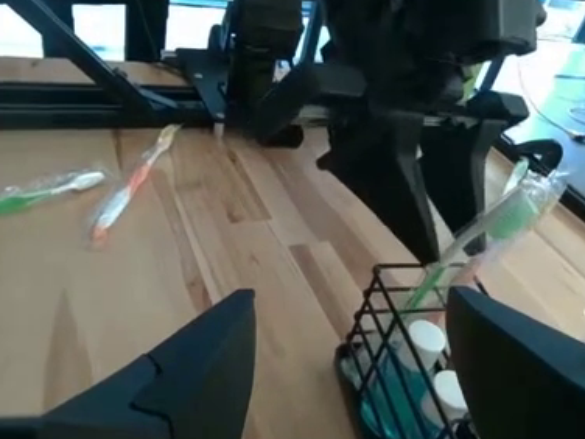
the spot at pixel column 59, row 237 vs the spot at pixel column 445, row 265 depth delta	135 millimeters
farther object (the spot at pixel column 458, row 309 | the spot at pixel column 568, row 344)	the spot at pixel column 458, row 309
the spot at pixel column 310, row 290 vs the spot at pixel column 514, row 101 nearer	the spot at pixel column 514, row 101
